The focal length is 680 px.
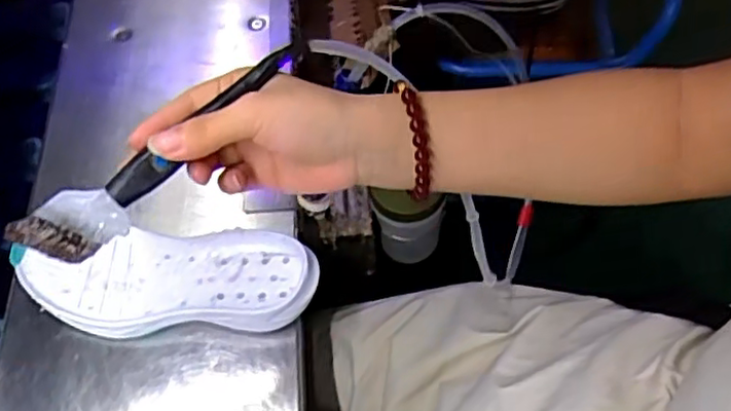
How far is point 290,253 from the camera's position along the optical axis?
54.3 cm

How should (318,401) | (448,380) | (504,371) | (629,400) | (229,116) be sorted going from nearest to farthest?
1. (229,116)
2. (629,400)
3. (504,371)
4. (448,380)
5. (318,401)

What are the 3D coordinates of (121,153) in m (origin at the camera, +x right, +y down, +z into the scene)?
(-0.222, -0.047, 0.622)

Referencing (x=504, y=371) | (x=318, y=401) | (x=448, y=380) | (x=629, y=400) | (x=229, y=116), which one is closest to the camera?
(x=229, y=116)

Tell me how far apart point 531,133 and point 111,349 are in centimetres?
36.5

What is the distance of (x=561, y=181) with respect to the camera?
37.3 cm

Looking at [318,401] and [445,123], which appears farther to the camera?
[318,401]

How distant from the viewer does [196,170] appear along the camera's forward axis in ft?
1.160

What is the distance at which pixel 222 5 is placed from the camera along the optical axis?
69.8 cm

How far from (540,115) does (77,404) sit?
398mm

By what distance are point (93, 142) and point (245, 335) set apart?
24.5 cm

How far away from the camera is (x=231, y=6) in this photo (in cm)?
69.8

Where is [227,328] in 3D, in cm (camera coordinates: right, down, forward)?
(-10.7, 9.5, 53.2)

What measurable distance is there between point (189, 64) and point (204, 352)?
0.283m

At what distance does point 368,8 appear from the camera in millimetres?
846

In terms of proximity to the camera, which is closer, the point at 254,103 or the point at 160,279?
the point at 254,103

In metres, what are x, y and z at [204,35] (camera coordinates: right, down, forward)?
(-0.160, -0.168, 0.674)

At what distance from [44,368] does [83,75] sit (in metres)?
0.279

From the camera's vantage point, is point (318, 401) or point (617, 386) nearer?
point (617, 386)

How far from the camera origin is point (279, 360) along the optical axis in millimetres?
535

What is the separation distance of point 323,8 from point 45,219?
0.586m

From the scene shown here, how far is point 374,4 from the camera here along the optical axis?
0.835 metres

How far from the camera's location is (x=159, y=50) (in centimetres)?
66.9
